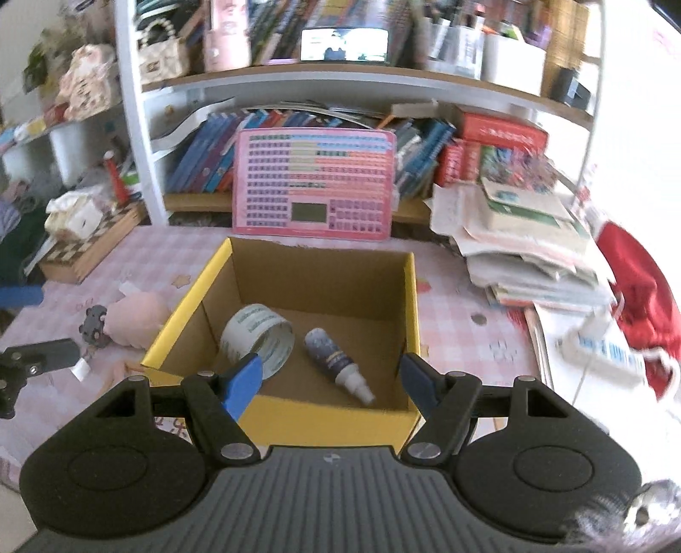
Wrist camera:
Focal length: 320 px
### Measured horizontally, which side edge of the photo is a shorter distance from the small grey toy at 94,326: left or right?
left

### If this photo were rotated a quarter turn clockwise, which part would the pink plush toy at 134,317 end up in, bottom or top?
top

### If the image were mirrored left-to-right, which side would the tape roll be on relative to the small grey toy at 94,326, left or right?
left

